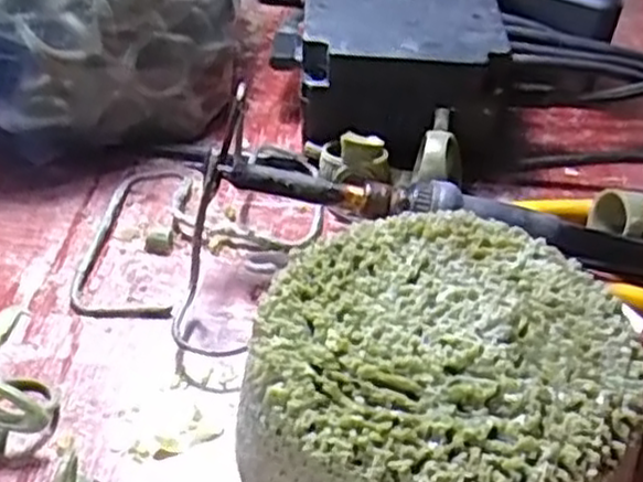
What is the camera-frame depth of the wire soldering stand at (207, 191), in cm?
27.3
